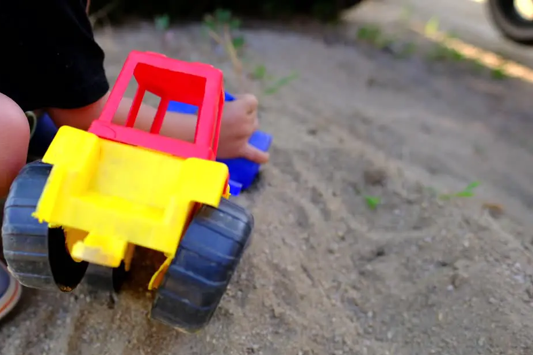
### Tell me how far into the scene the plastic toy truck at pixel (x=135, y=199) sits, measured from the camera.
47.8 centimeters

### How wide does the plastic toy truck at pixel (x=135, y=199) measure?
16.5 centimeters

